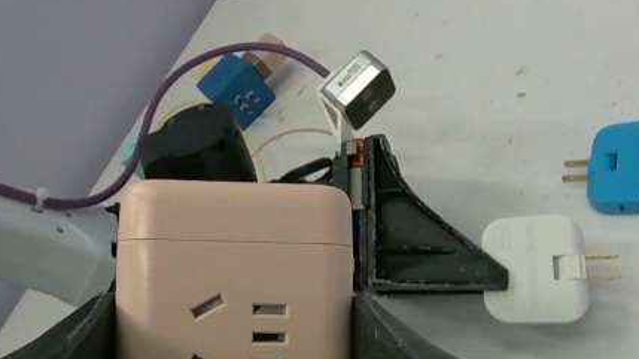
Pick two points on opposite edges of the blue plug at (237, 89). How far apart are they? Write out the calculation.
Actual span ≈ 7.6 cm
Opposite edges: (215, 66), (261, 113)
Apparent span = √((261 - 215)² + (113 - 66)²) = 66 px
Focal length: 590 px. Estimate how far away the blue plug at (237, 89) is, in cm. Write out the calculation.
Depth = focal length · actual span / apparent span = 590 · 7.6 / 66 = 67.9 cm
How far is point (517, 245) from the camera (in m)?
0.359
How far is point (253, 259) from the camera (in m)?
0.133
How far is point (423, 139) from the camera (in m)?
0.517
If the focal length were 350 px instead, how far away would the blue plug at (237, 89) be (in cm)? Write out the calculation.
Depth = focal length · actual span / apparent span = 350 · 7.6 / 66 = 40.3 cm
